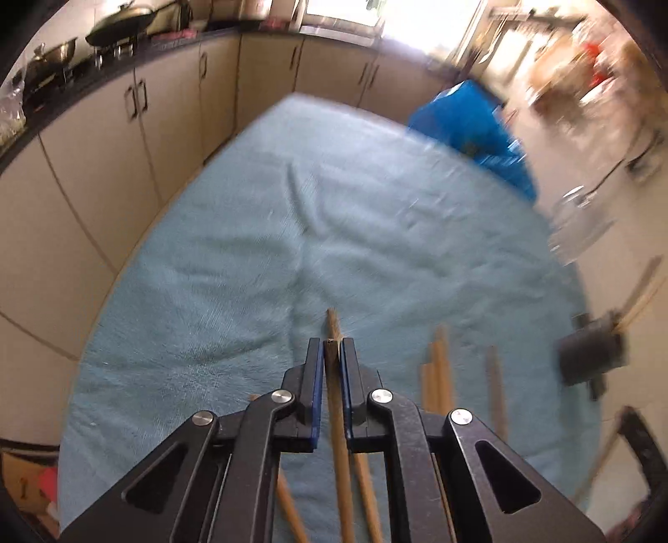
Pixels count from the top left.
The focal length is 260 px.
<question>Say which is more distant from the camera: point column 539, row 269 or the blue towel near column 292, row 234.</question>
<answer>point column 539, row 269</answer>
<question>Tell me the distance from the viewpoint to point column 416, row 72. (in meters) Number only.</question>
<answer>0.905</answer>
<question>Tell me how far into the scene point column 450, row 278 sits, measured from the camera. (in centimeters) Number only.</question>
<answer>25.0</answer>
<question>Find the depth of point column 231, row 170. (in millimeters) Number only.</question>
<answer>250</answer>
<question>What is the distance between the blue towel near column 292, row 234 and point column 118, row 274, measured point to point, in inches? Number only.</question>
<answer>40.0</answer>
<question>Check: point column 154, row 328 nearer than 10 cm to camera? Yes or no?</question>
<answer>No.</answer>
